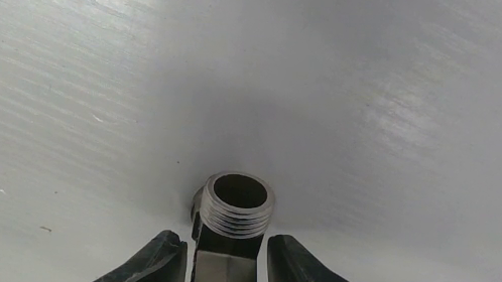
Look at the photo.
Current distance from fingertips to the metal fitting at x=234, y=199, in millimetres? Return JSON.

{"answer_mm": 19}

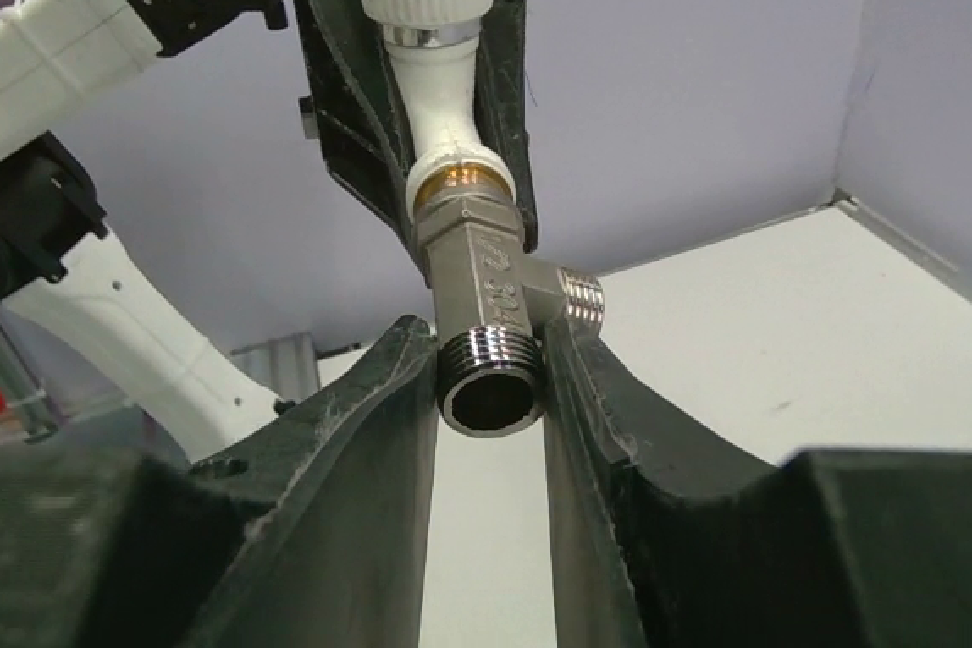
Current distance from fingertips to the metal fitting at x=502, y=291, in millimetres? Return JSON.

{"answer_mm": 10}

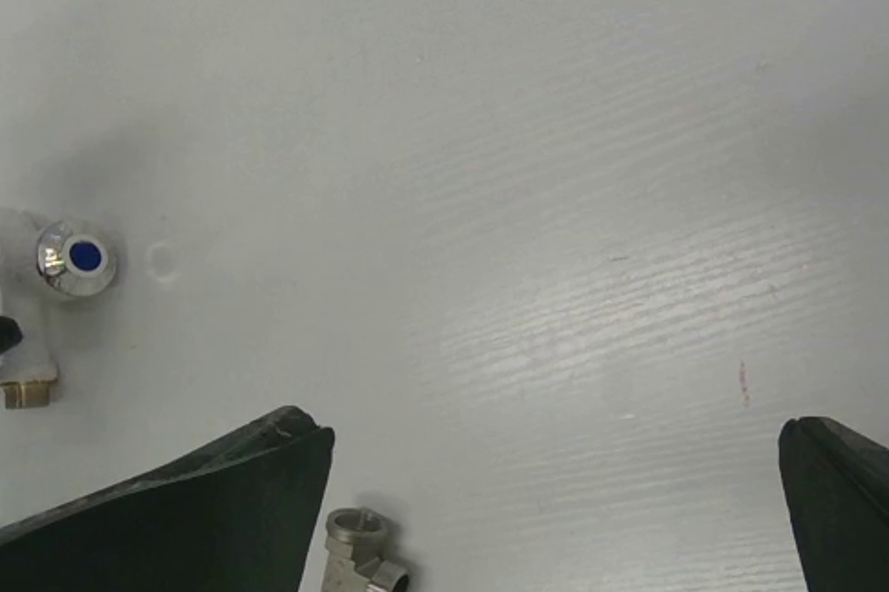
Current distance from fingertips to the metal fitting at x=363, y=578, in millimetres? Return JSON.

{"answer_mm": 210}

